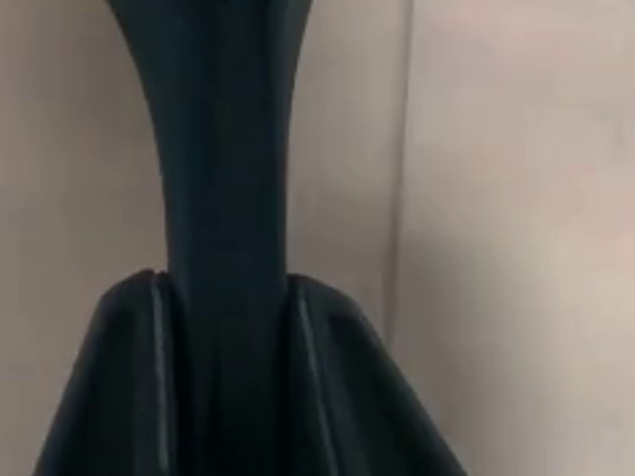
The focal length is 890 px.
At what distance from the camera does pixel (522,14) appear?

Approximately 216 millimeters.

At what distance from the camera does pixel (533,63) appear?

Approximately 212 millimeters.

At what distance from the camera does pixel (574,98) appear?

Approximately 210 millimeters.

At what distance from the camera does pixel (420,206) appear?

Approximately 195 millimeters.

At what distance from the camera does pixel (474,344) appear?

Approximately 185 millimeters.

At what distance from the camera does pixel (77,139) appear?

Approximately 188 millimeters.

